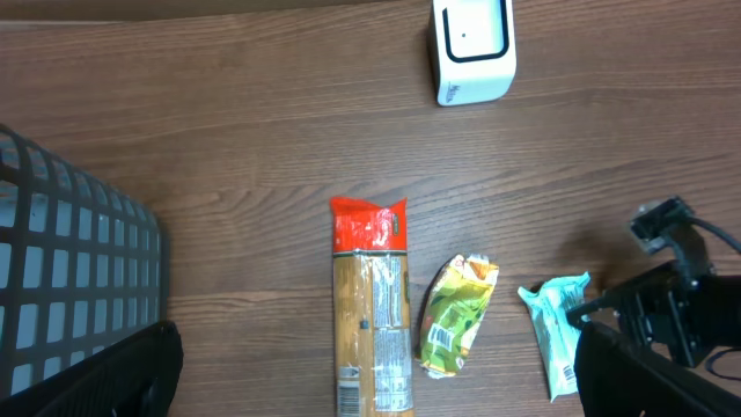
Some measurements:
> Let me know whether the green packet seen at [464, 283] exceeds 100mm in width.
no
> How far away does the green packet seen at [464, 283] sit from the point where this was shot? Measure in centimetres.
Roughly 40.7cm from the viewpoint.
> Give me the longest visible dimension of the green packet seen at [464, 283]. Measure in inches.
Estimated 5.3in.
